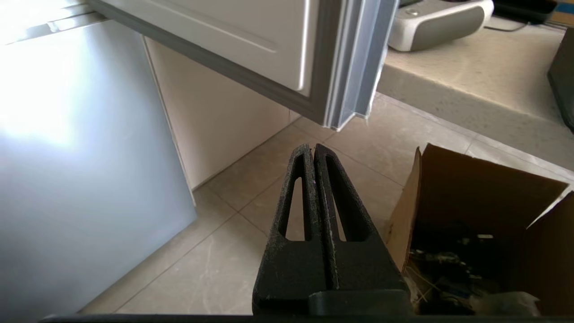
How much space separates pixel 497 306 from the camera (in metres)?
0.701

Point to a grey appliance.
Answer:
(435, 20)

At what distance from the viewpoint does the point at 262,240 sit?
3.689 ft

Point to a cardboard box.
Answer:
(470, 211)

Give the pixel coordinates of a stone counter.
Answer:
[470, 76]

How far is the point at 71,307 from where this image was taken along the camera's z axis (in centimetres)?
86.5
